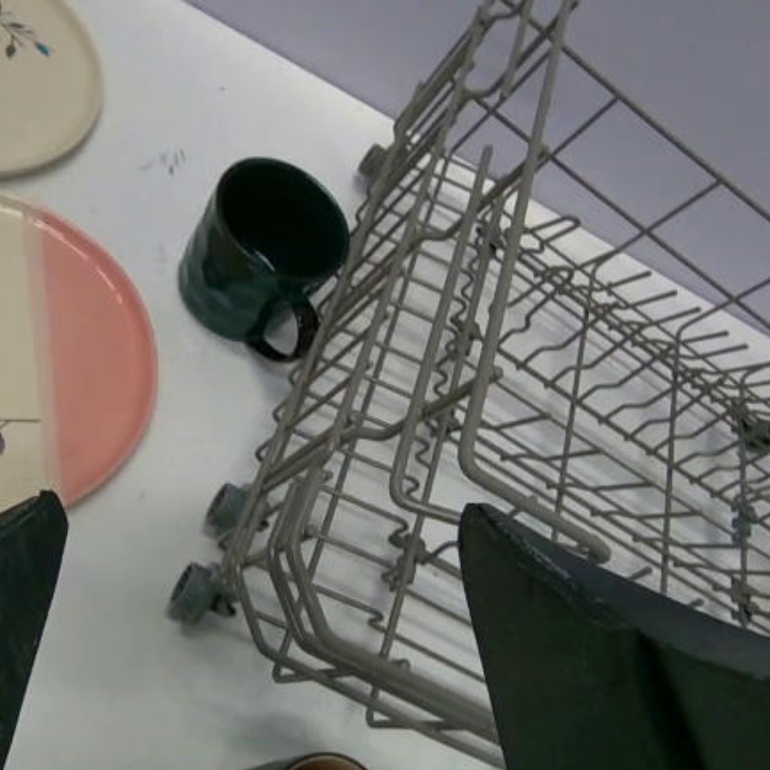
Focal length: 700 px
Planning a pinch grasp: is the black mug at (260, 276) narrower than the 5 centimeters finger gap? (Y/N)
N
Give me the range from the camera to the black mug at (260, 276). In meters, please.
0.405 meters
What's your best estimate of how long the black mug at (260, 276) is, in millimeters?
117 millimeters
